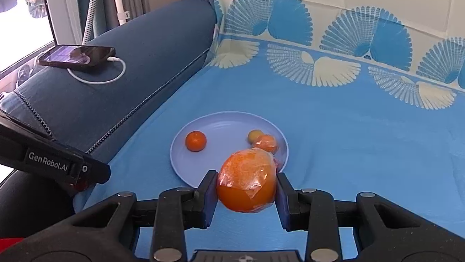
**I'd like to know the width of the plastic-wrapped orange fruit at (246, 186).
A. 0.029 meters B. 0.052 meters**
A. 0.029 meters

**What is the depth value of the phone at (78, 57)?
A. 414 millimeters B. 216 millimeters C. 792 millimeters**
A. 414 millimeters

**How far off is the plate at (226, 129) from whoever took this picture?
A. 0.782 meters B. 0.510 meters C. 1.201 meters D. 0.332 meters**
B. 0.510 meters

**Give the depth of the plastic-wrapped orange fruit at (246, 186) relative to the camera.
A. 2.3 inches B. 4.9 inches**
B. 4.9 inches

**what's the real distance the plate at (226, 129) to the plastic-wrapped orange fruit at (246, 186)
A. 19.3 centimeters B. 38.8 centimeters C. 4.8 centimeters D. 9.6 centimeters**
B. 38.8 centimeters

